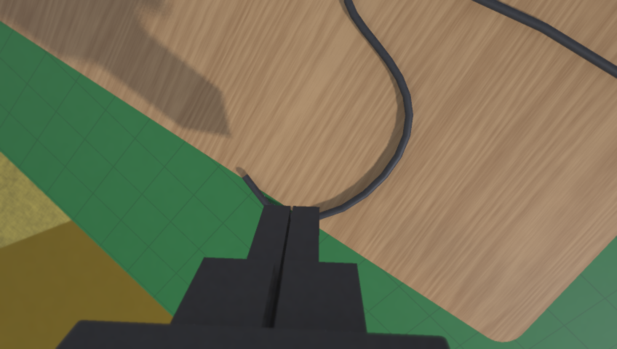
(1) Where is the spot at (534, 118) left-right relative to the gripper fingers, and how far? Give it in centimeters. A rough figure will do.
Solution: 11 centimeters right, approximately.
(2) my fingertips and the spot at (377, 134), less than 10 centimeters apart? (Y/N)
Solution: Y
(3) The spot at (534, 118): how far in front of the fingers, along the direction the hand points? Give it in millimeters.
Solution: 35 millimeters along the approach axis.
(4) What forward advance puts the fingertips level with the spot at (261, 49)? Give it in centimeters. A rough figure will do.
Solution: Something like 6 centimeters.
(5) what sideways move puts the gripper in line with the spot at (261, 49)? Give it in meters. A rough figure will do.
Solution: It comes to 0.02 meters left.
